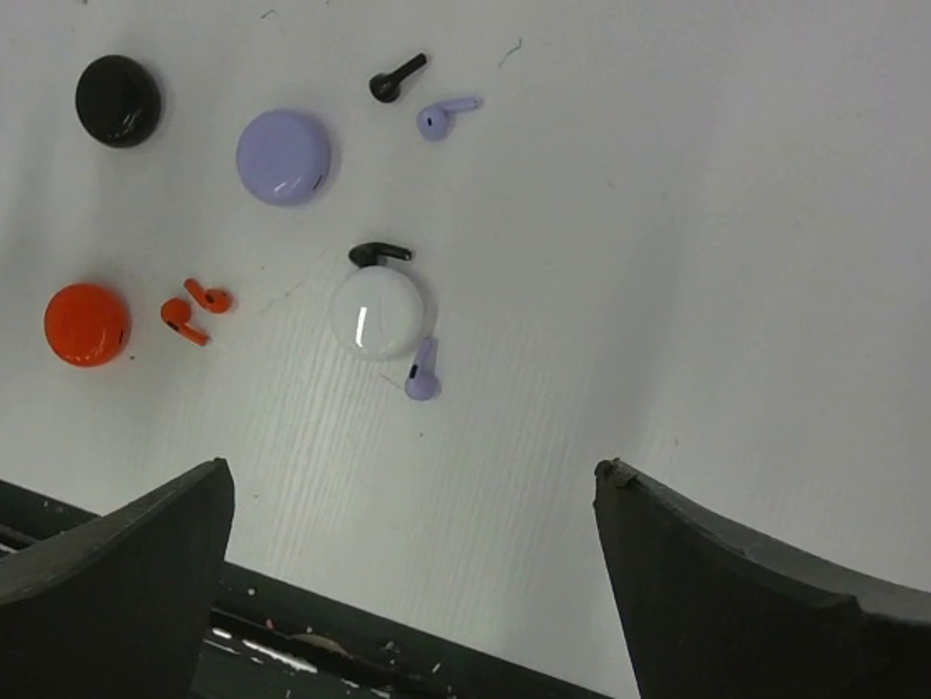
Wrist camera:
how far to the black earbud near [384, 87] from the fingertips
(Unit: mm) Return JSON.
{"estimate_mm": 252}
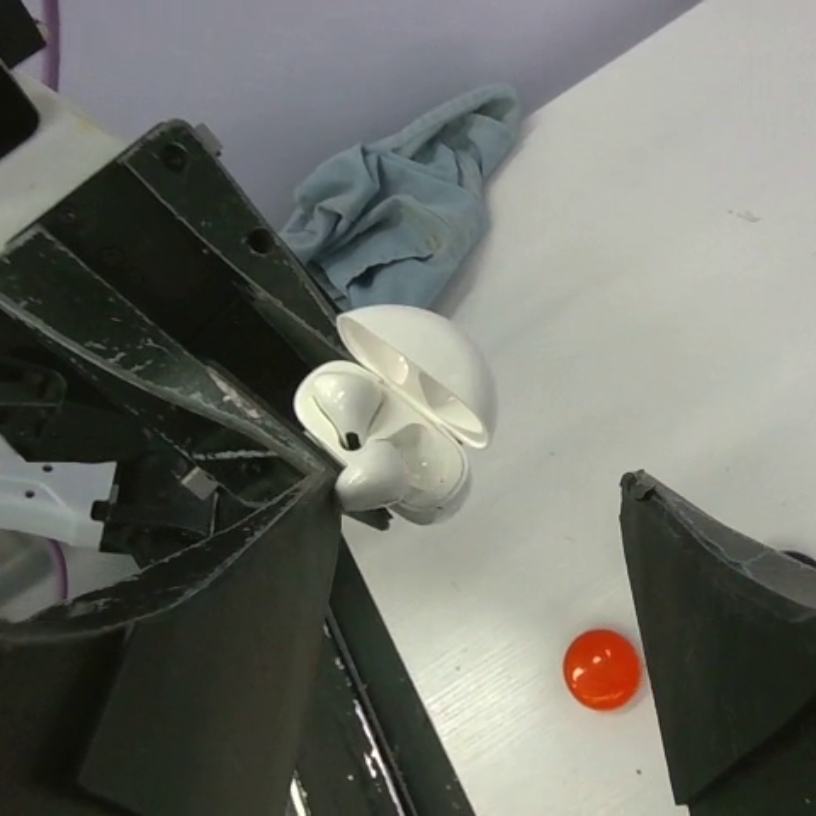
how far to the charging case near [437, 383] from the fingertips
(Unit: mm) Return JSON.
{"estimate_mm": 25}
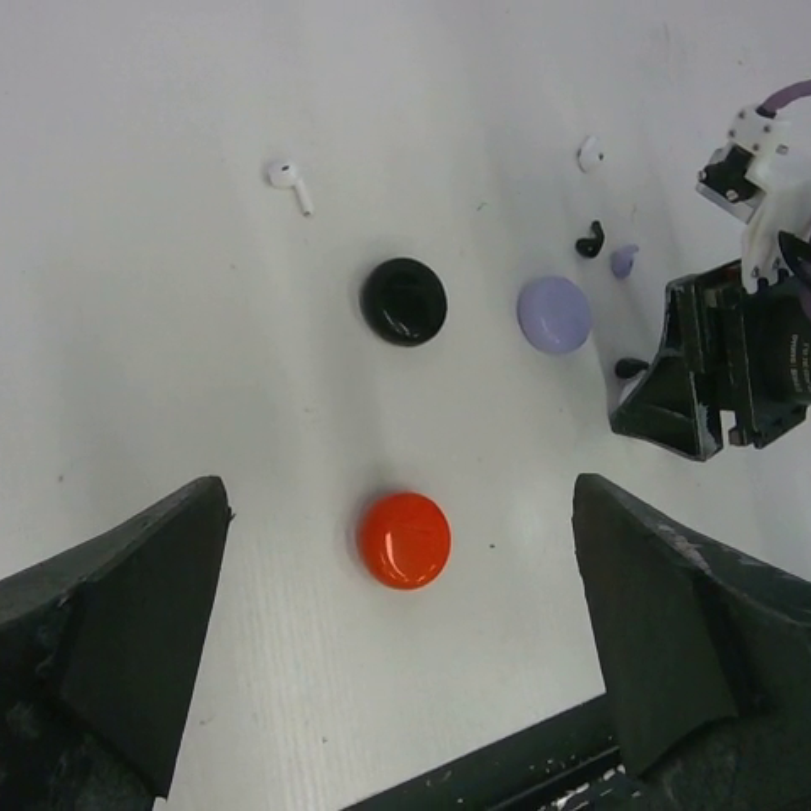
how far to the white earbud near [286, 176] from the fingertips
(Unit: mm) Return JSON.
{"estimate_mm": 248}
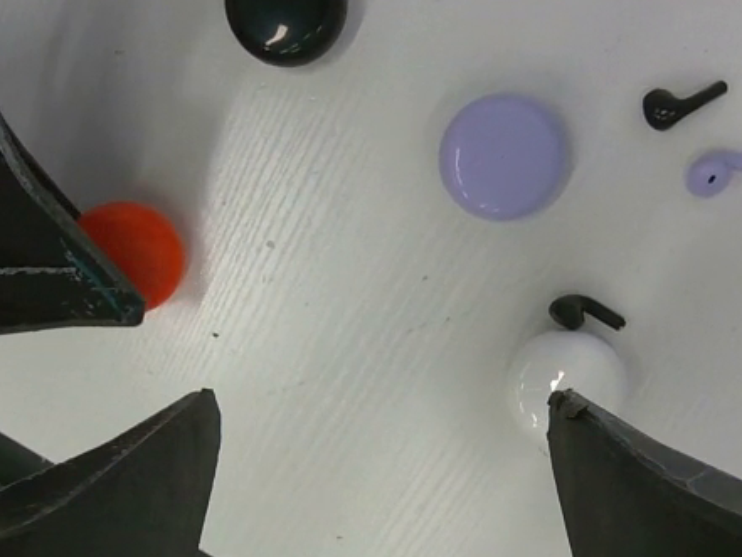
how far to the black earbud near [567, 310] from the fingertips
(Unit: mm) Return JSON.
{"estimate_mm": 146}
